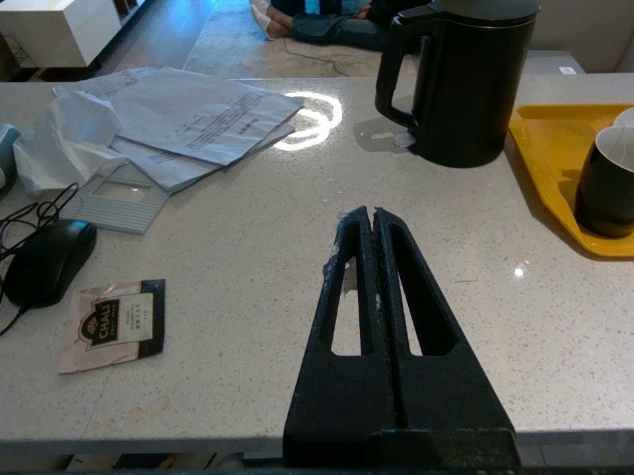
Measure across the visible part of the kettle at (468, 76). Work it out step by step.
Physical size: about 16.8 cm
Endpoints: (382, 54), (516, 89)
Size in pixels = sqrt((516 - 382)^2 + (89 - 54)^2) = 138 px
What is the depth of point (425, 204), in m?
0.522
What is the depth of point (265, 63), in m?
2.600
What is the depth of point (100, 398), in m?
0.367
